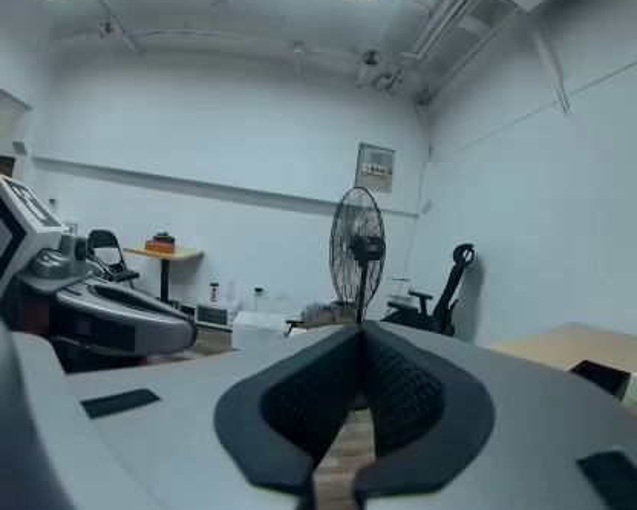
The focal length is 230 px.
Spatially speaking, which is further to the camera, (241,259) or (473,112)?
(241,259)

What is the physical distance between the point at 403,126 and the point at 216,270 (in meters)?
2.63

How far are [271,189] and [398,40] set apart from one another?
2.06 meters

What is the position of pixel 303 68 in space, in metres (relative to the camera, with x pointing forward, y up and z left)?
(2.152, 2.109, 0.262)

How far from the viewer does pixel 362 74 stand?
1978 millimetres

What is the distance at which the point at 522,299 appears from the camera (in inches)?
45.76

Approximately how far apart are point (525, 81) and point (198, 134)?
3056mm

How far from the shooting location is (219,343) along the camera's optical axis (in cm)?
199.5

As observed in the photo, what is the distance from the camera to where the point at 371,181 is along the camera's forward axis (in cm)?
237.4

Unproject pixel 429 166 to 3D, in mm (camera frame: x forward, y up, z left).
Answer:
(2321, 1005, -1270)

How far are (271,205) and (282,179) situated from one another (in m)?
0.29

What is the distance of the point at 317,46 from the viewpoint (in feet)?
6.10

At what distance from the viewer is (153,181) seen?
2229 millimetres

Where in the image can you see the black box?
(602, 379)

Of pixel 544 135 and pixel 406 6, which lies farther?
pixel 406 6

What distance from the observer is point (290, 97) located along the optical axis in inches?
86.17

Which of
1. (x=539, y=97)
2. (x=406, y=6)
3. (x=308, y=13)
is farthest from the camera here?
(x=308, y=13)

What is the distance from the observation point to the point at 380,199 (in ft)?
7.89
